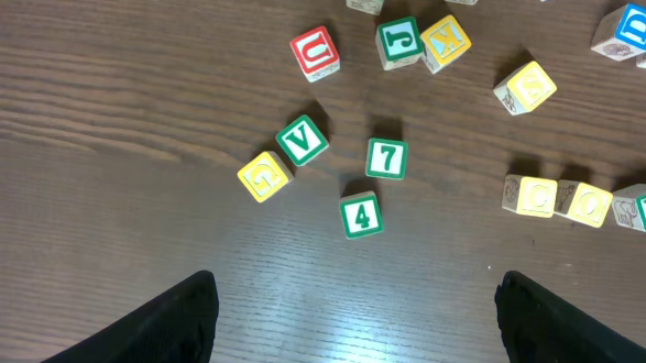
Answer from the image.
Query: Which is the closer of the blue-edged cube at (627,31) and the green cube at (302,141) to the gripper's fingertips?
Result: green cube
Query: left or right: gripper position relative to the yellow cube at (265,175) in the image?
Result: right
Query: In the direction the gripper is pointing, would moving 3.2in take the fingertips beyond the yellow cube at (265,175)? Yes or no?
Result: no
Query: Vertically in the frame, which direction is the yellow cube at (265,175) from the blue-edged cube at (627,31): down or up?
Result: down
